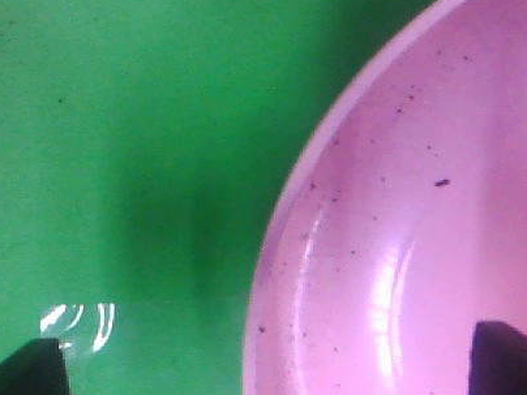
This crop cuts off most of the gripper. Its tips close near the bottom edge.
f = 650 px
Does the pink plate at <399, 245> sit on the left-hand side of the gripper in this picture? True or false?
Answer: False.
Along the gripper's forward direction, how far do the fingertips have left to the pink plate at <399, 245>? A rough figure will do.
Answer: 5 cm.
